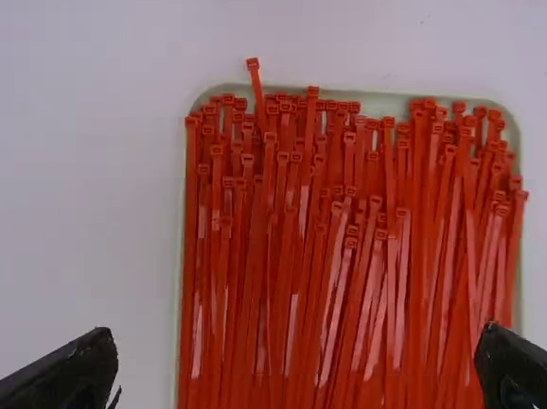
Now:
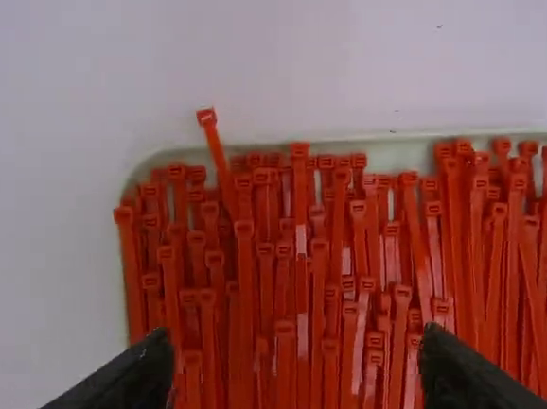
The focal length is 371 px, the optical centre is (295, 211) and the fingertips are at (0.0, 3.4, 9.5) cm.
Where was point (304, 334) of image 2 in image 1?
[303, 216]
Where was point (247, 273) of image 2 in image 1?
[269, 170]
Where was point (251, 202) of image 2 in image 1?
[276, 122]
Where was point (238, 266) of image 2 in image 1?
[264, 164]
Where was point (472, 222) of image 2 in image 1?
[430, 156]
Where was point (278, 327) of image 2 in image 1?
[286, 208]
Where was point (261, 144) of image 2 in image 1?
[288, 86]
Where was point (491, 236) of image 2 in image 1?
[442, 168]
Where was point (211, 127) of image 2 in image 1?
[255, 72]
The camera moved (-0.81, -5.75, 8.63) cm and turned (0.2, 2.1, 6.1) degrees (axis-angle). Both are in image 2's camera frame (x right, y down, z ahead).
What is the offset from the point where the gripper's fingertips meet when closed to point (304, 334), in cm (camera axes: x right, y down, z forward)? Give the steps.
Same point in image 1: (303, 216)
Lens distortion: small
With the camera's turn undone = (303, 216) rotated by (-0.2, -2.1, -6.1) degrees = (290, 217)
Shift in y = 217 - 334 = -117 px
Pixels from centre = 217 - 211 = 6 px
Depth = (focal length * move down - pixels from centre * move ahead) / shift = (371 * (-5.75) - 6 * 8.63) / (-117) = (-2133.25 - 51.78) / (-117) = -2185.03 / (-117) = 18.7 cm
Right of the camera = (x - centre x) * depth / focal length = (304 - 295) * 18.7 / 371 = 0.5 cm
Down from the camera = (y - centre y) * depth / focal length = (334 - 211) * 18.7 / 371 = 6.2 cm
From the fingertips = (right, down, depth) - fingertips = (0.5, 6.2, 18.7) - (0.0, 3.4, 9.5) = (0.5, 2.8, 9.2) cm
If I closed now, would that point be between the fingertips? no
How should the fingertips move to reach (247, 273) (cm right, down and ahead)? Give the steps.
Same point in image 1: (269, 170)
Lens distortion: small
With the camera's turn undone = (269, 170) rotated by (-0.2, -2.1, -6.1) degrees = (251, 175)
Shift in y = 175 - 273 = -98 px
Pixels from centre = 175 - 211 = -36 px
Depth = (focal length * move down - pixels from centre * move ahead) / shift = (371 * (-5.75) - (-36) * 8.63) / (-98) = (-2133.25 - (-310.68)) / (-98) = -1822.57 / (-98) = 18.6 cm
Right of the camera = (x - centre x) * depth / focal length = (247 - 295) * 18.6 / 371 = -2.4 cm
Down from the camera = (y - centre y) * depth / focal length = (273 - 211) * 18.6 / 371 = 3.1 cm
From the fingertips = (right, down, depth) - fingertips = (-2.4, 3.1, 18.6) - (0.0, 3.4, 9.5) = (-2.4, -0.3, 9.1) cm
If I closed now, would that point be between the fingertips? no
